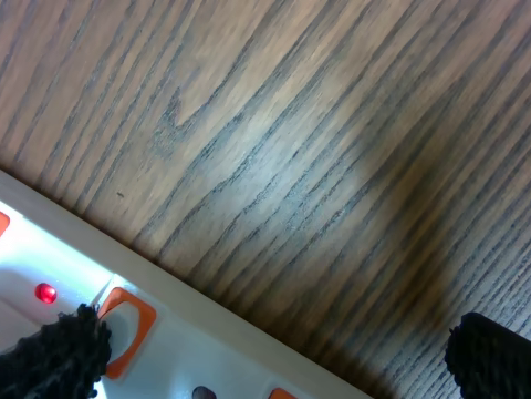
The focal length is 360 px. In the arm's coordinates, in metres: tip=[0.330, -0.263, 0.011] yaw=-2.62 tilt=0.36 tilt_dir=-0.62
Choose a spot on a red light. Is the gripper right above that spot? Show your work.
Red light: pixel (43, 294)
Spot straight below the gripper: (295, 300)
Gap right in the image ≈ -0.071 m
Gap up in the image ≈ 0.005 m
Image right, in the arm's axes = (cos(yaw), sin(yaw)) = (cos(-2.62), sin(-2.62)) = (-0.867, -0.498)
Image up, in the arm's axes = (-sin(yaw), cos(yaw)) = (0.498, -0.867)
Move = gap right · image right + gap up · image up = -0.071 · (-0.867, -0.498) + 0.005 · (0.498, -0.867) = (0.064, 0.031) m
New position = tip + move = (0.330, -0.263) + (0.064, 0.031) = (0.394, -0.232) m
Distance to move = √(0.064² + 0.031²) = 0.071 m
Lined up (within 0.02 m)? 0.071 ≥ 0.02, so no
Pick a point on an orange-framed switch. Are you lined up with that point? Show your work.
Orange-framed switch: pixel (125, 326)
Spot straight below the gripper: (295, 300)
Gap right in the image ≈ -0.045 m
Gap up in the image ≈ -0.003 m
Image right, in the arm's axes = (cos(yaw), sin(yaw)) = (cos(-2.62), sin(-2.62)) = (-0.867, -0.498)
Image up, in the arm's axes = (-sin(yaw), cos(yaw)) = (0.498, -0.867)
Move = gap right · image right + gap up · image up = -0.045 · (-0.867, -0.498) + (-0.003) · (0.498, -0.867) = (0.038, 0.025) m
New position = tip + move = (0.330, -0.263) + (0.038, 0.025) = (0.368, -0.238) m
Distance to move = √(0.038² + 0.025²) = 0.045 m
Lined up (within 0.02 m)? 0.045 ≥ 0.02, so no
